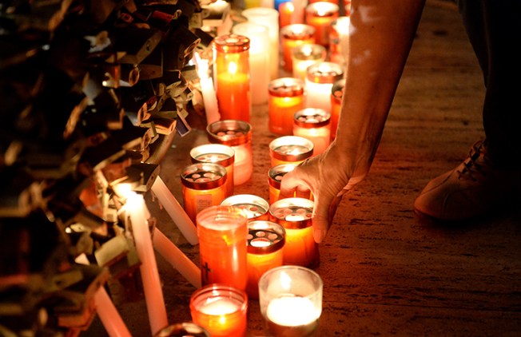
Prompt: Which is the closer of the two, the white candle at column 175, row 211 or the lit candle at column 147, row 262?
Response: the lit candle

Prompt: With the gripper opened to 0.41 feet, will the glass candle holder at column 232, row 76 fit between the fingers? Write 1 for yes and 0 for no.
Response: 1

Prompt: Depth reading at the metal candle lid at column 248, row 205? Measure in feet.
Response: about 4.6 feet

